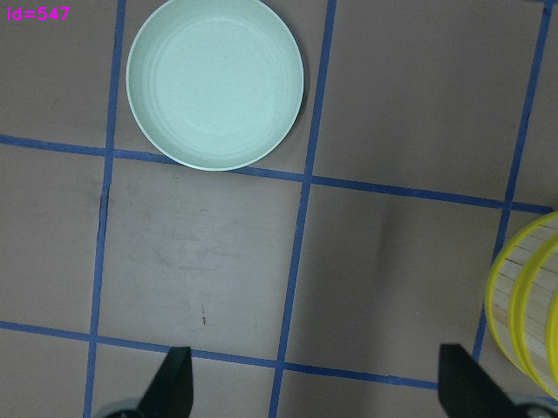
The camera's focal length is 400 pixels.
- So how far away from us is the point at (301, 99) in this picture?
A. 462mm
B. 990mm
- A. 462mm
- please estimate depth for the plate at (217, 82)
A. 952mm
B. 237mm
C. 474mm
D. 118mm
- C. 474mm
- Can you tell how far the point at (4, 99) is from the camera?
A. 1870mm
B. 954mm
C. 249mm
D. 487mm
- D. 487mm
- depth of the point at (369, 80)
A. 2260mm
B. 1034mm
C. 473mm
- C. 473mm
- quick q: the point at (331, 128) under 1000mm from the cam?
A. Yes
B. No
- A. Yes
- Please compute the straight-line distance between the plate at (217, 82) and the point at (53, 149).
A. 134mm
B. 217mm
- B. 217mm
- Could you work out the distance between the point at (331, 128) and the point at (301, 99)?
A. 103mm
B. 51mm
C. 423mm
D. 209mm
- B. 51mm
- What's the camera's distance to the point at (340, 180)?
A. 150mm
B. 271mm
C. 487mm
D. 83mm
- C. 487mm
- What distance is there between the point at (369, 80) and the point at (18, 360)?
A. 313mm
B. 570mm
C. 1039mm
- B. 570mm
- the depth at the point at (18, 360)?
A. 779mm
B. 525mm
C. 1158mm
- B. 525mm
